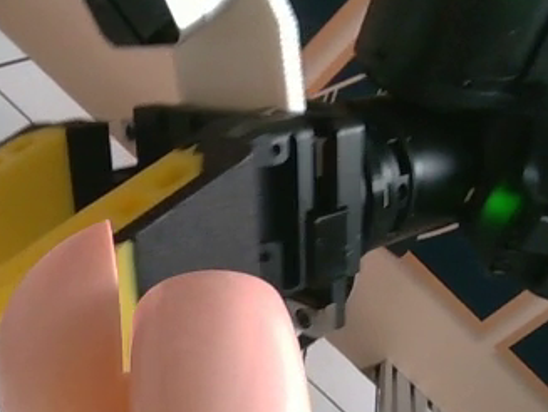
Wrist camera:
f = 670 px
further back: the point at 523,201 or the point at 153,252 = the point at 523,201
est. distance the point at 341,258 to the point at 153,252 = 0.061 m
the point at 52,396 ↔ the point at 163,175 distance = 0.071 m
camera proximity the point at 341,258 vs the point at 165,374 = the point at 165,374
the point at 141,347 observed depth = 0.073 m
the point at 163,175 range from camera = 0.150 m
